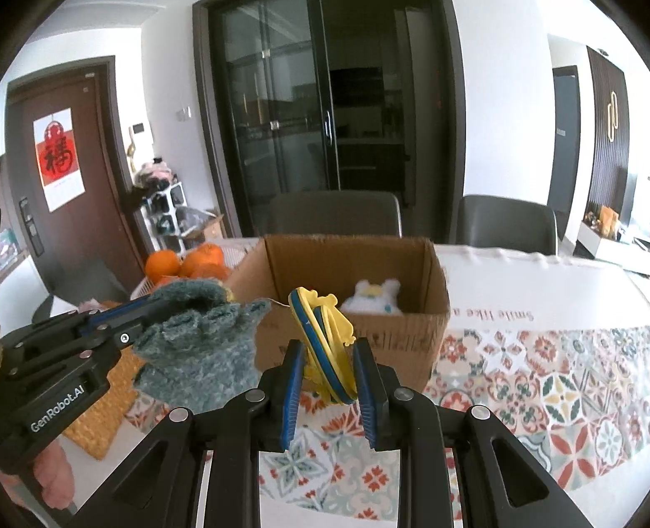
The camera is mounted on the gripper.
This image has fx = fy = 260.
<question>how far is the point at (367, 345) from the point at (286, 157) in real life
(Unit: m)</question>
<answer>Somewhere around 1.596 m.</answer>
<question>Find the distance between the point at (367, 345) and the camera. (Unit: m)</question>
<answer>Maybe 0.104 m.</answer>
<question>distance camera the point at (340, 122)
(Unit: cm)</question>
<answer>About 146.9 cm.</answer>
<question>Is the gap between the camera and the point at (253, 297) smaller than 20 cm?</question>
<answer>no</answer>
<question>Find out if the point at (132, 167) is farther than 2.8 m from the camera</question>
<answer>no</answer>
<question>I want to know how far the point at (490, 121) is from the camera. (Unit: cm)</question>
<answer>The point at (490, 121) sits about 98.8 cm away.</answer>
